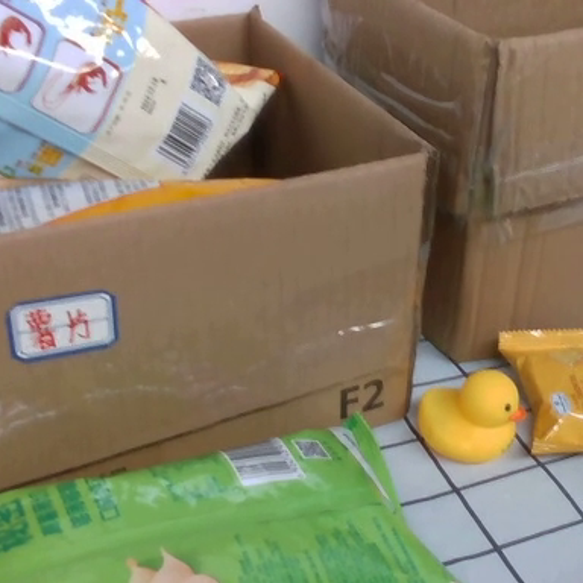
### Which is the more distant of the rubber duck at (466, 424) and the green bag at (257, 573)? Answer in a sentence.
Depth comparison of the rubber duck at (466, 424) and the green bag at (257, 573): the farther is the rubber duck.

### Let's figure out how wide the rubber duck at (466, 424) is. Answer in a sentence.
Measured across, the rubber duck at (466, 424) comes to 50 mm.

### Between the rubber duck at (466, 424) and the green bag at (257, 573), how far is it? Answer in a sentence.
The actual distance between the green bag at (257, 573) and the rubber duck at (466, 424) is close to 162 mm.

